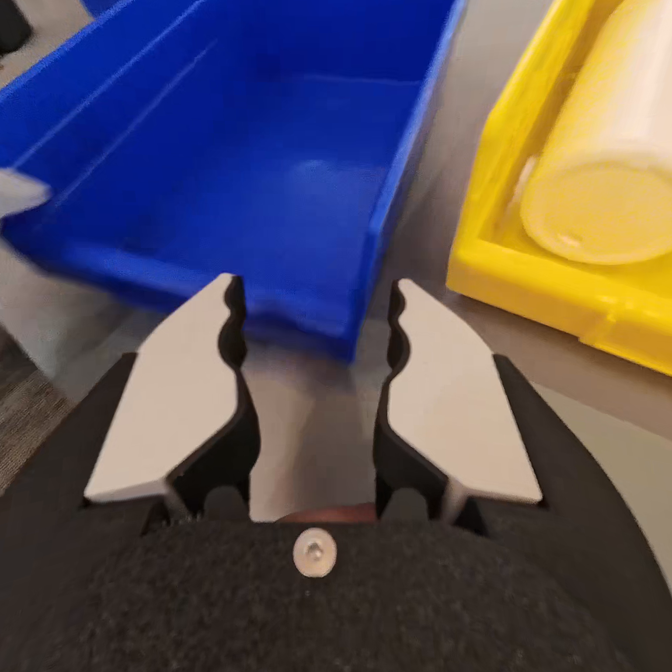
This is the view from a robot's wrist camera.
Say how far the white bottle seen at (635, 133) is from the yellow bin seen at (535, 288). (in centimetres)
7.6 centimeters
Relative to the camera, is the spot at (200, 516) farther off than the white bottle seen at (635, 133)?
no
how far away is the blue bin seen at (421, 106) from the spot at (153, 475)
(in centimetres)
Roughly 15.5 centimeters in a straight line.
Which lies at a shorter distance from the camera: the spot at (611, 449) or the blue bin seen at (421, 106)?
That would be the blue bin seen at (421, 106).
How far does the camera sit from the spot at (153, 475) in centimetres?
That's 6.3 centimeters.
How far from the camera would you say the spot at (120, 539) is in centimetres?
5.5 centimeters from the camera.
please estimate depth for the yellow bin seen at (535, 288)
(in centimetres)
15.1 centimeters from the camera.
